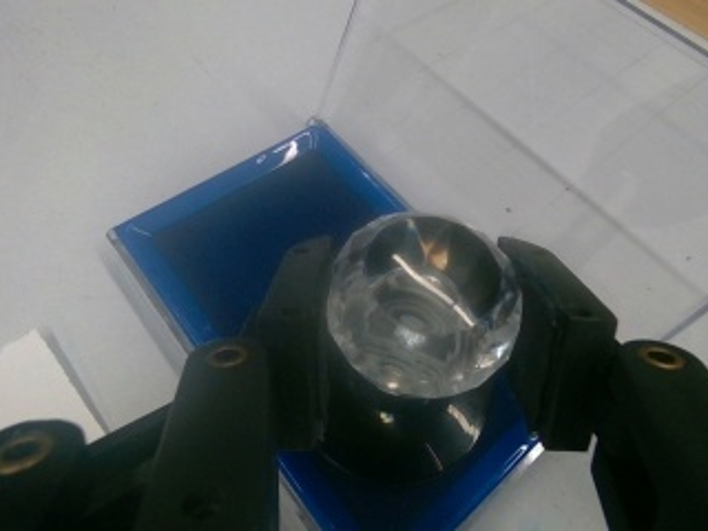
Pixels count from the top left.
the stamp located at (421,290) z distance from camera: 8.5 centimeters
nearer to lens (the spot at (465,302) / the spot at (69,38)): the spot at (465,302)
